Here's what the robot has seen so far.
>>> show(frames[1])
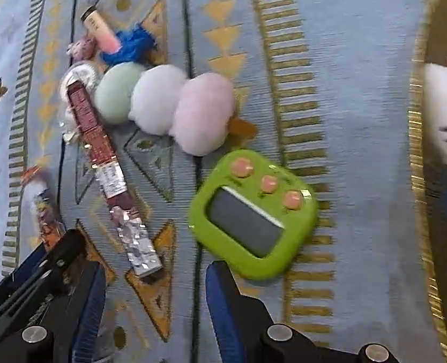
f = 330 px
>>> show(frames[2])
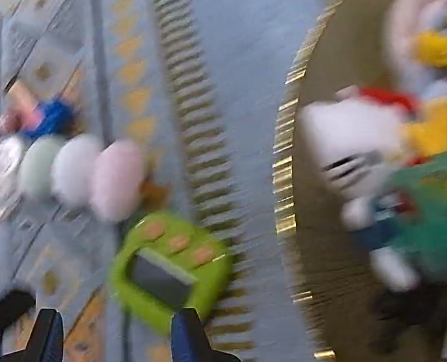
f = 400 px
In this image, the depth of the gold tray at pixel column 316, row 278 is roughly 157 mm.
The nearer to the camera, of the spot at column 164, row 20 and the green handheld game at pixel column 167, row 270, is the green handheld game at pixel column 167, row 270.
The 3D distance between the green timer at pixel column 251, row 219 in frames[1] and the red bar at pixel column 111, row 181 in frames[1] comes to 94 mm.
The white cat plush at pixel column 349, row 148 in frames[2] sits 171 mm from the camera.
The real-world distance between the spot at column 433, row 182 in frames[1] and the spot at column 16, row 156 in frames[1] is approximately 318 mm.
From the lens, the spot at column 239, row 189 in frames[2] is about 241 mm away.
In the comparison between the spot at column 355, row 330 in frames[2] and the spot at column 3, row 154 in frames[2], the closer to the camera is the spot at column 355, row 330 in frames[2].
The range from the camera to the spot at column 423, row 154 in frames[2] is 164 mm.
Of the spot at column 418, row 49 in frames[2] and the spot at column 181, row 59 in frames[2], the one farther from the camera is the spot at column 181, row 59 in frames[2].
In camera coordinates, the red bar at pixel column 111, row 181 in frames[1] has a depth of 209 mm.
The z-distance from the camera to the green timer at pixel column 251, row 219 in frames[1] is 187 mm.
